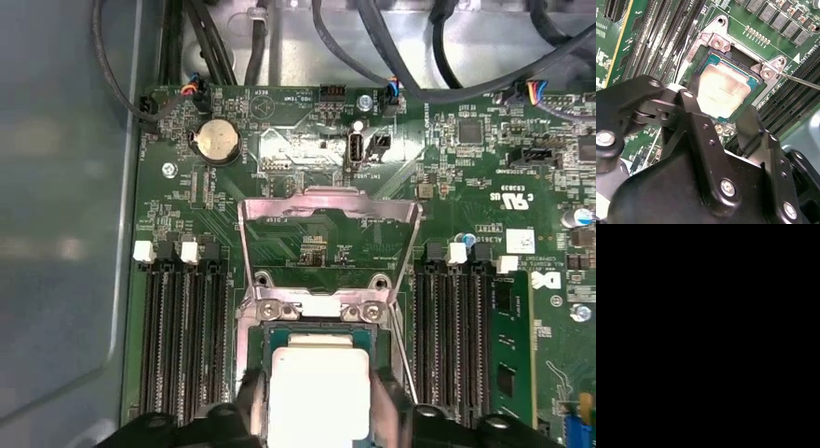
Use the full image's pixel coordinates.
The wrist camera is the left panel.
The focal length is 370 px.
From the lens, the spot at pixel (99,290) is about 15 cm away.
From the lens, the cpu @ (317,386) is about 16 cm away.
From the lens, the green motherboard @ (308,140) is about 18 cm away.
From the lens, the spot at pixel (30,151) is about 11 cm away.
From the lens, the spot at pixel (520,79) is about 17 cm away.
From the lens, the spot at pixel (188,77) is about 20 cm away.
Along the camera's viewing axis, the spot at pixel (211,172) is 18 cm out.
